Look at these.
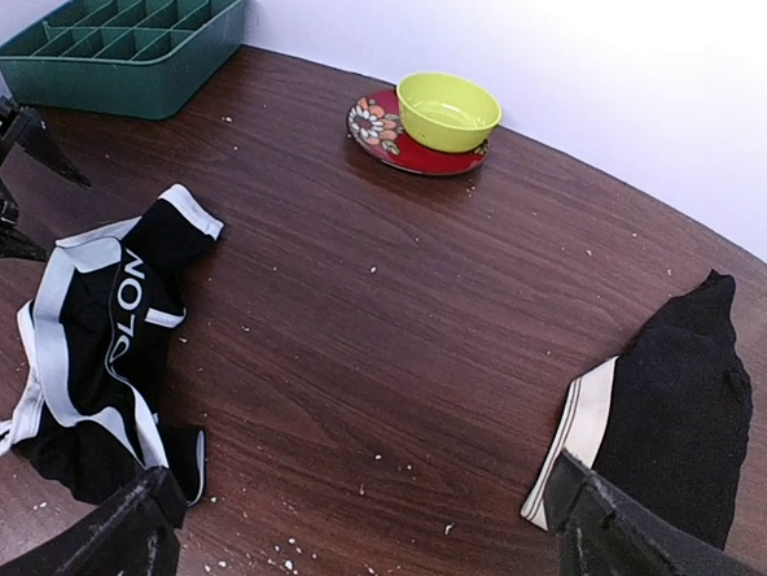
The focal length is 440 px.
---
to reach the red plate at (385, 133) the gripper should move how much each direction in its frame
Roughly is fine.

25 millimetres to the right; 29 millimetres up; 419 millimetres forward

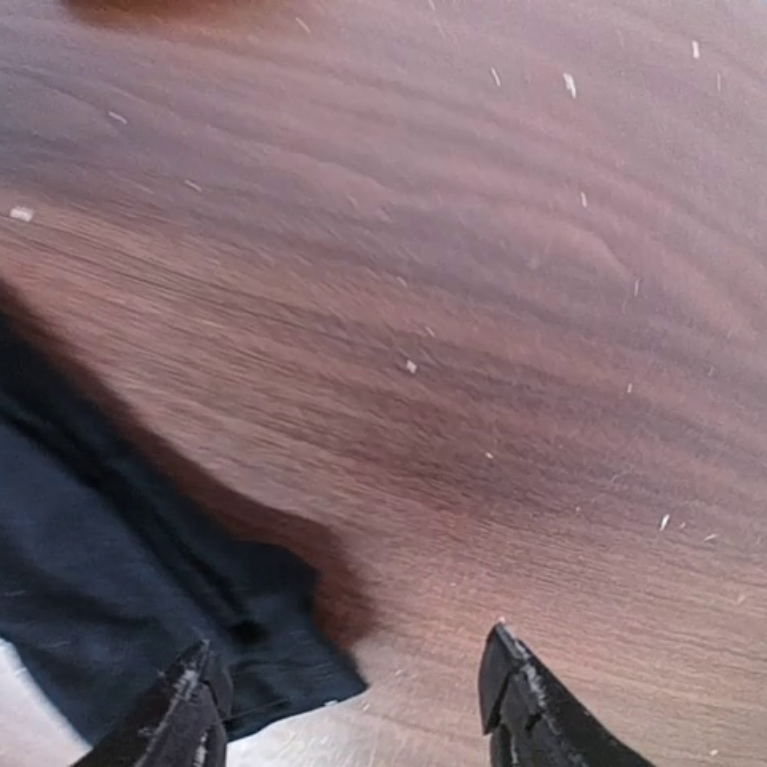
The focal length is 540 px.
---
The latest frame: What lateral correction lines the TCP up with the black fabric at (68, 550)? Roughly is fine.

90 millimetres to the left

